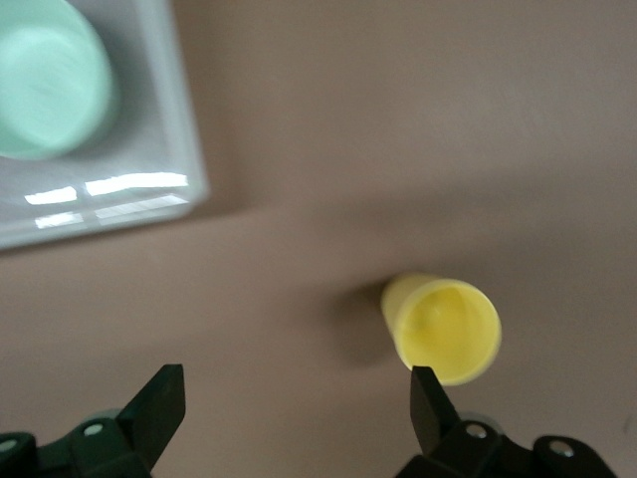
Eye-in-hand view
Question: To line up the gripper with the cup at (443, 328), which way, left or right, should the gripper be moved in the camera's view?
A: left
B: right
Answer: B

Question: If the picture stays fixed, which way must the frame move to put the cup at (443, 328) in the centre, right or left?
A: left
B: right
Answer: B

